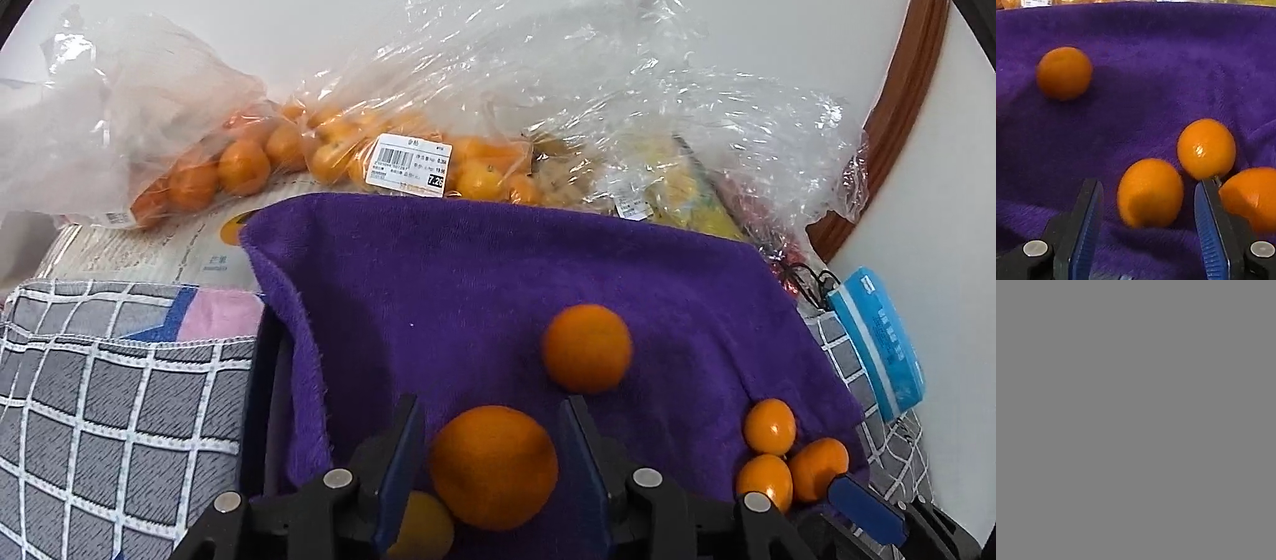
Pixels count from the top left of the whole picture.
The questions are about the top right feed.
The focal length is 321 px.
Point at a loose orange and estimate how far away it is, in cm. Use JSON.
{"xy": [1065, 73], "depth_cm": 22.1}
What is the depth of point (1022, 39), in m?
0.292
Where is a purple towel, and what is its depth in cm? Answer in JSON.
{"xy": [1194, 60], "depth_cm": 25.4}
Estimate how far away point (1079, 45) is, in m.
0.284
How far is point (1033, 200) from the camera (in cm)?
17.4
